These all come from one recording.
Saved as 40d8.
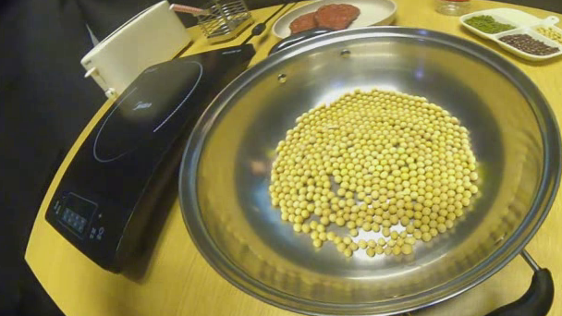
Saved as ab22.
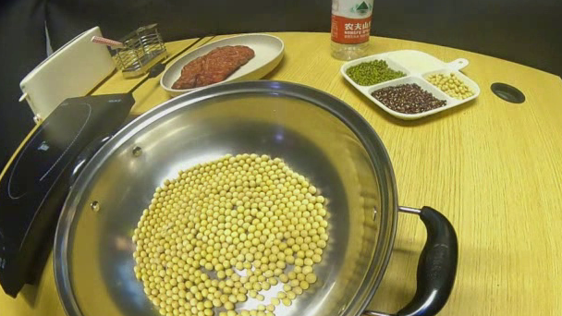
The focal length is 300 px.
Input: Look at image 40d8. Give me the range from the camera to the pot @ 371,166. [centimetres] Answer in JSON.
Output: {"result_cm": 22.4}
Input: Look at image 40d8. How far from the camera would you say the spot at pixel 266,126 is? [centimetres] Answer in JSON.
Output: {"result_cm": 27.8}
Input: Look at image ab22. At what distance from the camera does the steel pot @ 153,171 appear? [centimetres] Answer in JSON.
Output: {"result_cm": 28.2}
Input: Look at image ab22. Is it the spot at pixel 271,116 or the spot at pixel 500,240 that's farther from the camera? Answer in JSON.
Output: {"result": "spot at pixel 271,116"}
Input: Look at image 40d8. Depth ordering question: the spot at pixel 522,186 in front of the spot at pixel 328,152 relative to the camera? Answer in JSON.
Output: {"result": true}
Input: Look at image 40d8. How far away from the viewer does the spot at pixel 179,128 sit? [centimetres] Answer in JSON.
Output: {"result_cm": 31.4}
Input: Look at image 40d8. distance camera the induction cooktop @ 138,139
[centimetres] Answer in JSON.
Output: {"result_cm": 33.1}
